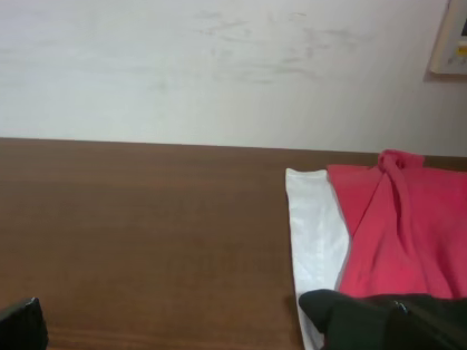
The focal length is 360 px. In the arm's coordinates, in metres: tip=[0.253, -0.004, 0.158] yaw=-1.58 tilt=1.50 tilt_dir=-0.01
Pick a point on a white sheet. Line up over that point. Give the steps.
White sheet: at (318, 225)
Spot straight below the gripper: below the image
Offset right in the image: about 0.124 m
Offset up in the image: about 0.280 m
Image right, in the arm's axes = (cos(yaw), sin(yaw)) = (cos(-1.58), sin(-1.58)) = (-0.009, -1.000)
Image up, in the arm's axes = (-sin(yaw), cos(yaw)) = (1.000, -0.009)
Move = offset right * image right + offset up * image up = 0.124 * (-0.009, -1.000) + 0.280 * (1.000, -0.009) = (0.279, -0.127) m
New position = tip + move = (0.253, -0.004) + (0.279, -0.127) = (0.532, -0.131) m
Distance to move = sqrt(0.279^2 + (-0.127)^2) = 0.307 m
Lined up already (within 0.02 m)? 0.307 >= 0.02, so no
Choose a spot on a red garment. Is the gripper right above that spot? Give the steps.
Red garment: at (446, 243)
Spot straight below the gripper: below the image
Offset right in the image: about 0.247 m
Offset up in the image: about 0.235 m
Image right, in the arm's axes = (cos(yaw), sin(yaw)) = (cos(-1.58), sin(-1.58)) = (-0.009, -1.000)
Image up, in the arm's axes = (-sin(yaw), cos(yaw)) = (1.000, -0.009)
Move = offset right * image right + offset up * image up = 0.247 * (-0.009, -1.000) + 0.235 * (1.000, -0.009) = (0.233, -0.249) m
New position = tip + move = (0.253, -0.004) + (0.233, -0.249) = (0.486, -0.253) m
Distance to move = sqrt(0.233^2 + (-0.249)^2) = 0.341 m
Lined up (within 0.02 m)? 0.341 >= 0.02, so no
